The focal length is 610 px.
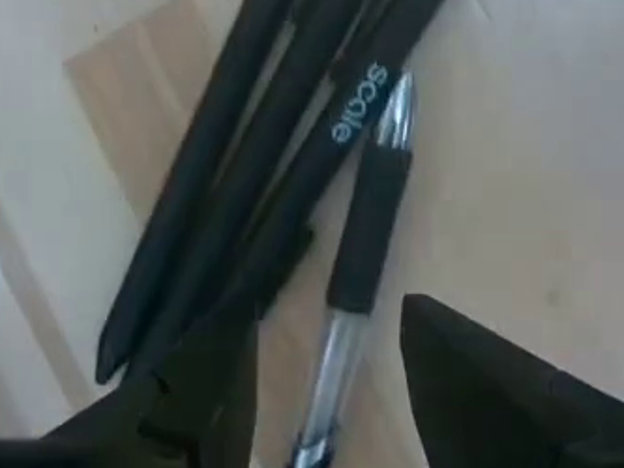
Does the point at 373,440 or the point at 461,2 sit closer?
the point at 461,2

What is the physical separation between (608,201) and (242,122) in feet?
0.274

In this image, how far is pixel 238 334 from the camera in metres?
0.086

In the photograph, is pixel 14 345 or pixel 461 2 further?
pixel 14 345

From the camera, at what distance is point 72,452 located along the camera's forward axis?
0.113 feet

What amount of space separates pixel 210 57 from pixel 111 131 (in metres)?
0.032

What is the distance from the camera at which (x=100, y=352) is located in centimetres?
15.8

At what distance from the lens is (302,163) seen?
0.138 m

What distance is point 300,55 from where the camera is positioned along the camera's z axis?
0.134m

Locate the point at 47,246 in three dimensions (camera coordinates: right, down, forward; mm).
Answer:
(-71, 3, 159)

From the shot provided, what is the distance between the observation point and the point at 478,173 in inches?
5.49

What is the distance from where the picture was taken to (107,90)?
14.8 cm

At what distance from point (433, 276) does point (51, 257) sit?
10.0 cm

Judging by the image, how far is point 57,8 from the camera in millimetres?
145

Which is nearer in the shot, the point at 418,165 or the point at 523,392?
the point at 523,392

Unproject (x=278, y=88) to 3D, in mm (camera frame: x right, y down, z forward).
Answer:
(-8, -33, 136)

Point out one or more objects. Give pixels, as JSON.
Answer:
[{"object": "clear-barrelled pen", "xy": [356, 276]}]
